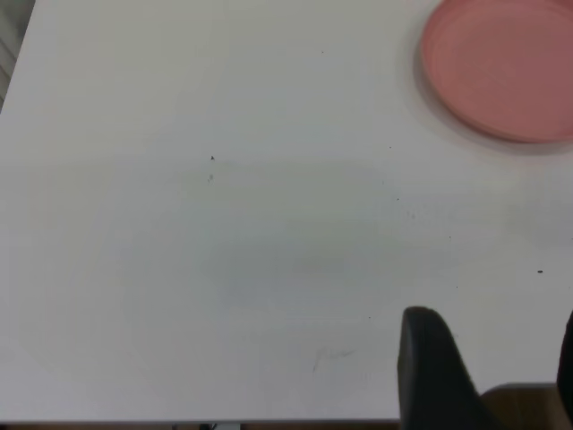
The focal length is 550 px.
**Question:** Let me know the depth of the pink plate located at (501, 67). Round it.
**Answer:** about 54 centimeters

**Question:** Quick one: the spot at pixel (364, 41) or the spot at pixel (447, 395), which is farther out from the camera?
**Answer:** the spot at pixel (364, 41)

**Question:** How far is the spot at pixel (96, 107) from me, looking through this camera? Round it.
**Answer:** about 54 centimeters

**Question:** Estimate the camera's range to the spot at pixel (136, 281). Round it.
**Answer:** about 46 centimeters

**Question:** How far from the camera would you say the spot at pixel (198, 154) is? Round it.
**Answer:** about 51 centimeters

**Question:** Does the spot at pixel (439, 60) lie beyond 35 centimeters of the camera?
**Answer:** yes

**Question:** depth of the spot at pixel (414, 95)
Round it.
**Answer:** about 53 centimeters

